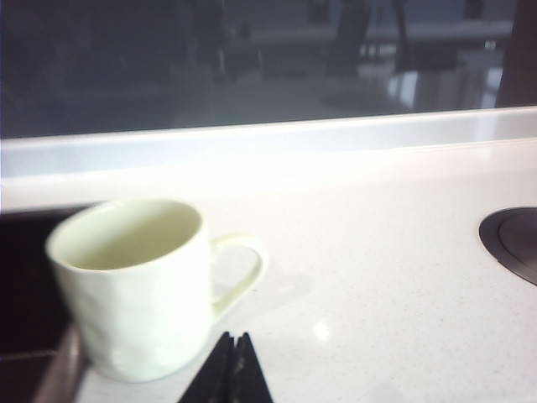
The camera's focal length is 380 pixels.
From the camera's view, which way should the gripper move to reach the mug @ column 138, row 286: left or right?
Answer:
left
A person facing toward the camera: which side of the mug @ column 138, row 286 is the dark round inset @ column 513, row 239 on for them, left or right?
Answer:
left
